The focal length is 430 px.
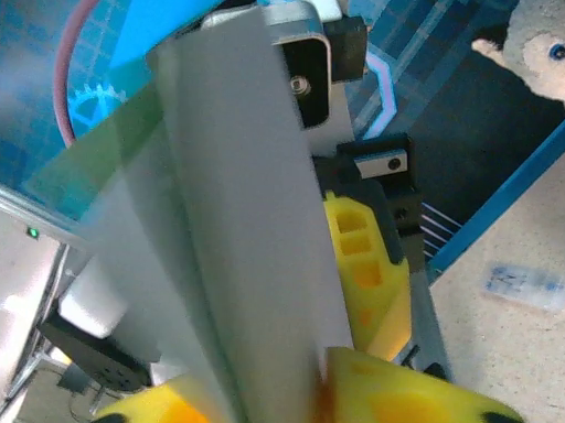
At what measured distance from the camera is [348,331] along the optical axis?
0.13 meters

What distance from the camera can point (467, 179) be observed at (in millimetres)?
661

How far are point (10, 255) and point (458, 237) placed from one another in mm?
3576

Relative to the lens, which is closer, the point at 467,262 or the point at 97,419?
the point at 97,419

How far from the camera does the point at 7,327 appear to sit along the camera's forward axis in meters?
3.47

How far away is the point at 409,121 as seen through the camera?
627 millimetres

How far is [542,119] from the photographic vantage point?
60.3cm

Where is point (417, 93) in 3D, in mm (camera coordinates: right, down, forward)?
(192, -168, 605)

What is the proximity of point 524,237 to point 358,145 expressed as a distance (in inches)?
17.44

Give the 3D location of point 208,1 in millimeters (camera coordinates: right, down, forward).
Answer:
(-99, -279, 571)

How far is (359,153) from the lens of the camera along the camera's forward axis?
0.20m

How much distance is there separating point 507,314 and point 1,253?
12.235ft

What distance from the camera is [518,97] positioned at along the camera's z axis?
0.59m

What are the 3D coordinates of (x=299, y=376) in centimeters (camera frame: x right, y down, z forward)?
(0.3, 2.9, 7.5)

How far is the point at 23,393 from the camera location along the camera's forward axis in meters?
3.41

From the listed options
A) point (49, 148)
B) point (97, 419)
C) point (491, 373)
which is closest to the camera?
point (97, 419)

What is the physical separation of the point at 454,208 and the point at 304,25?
614 mm

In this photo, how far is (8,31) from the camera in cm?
63.3

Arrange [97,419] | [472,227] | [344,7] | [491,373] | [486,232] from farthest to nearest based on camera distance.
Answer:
[472,227], [486,232], [491,373], [344,7], [97,419]

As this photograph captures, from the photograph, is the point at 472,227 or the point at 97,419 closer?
the point at 97,419

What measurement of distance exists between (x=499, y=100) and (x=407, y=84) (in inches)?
5.20

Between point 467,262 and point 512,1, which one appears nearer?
point 512,1
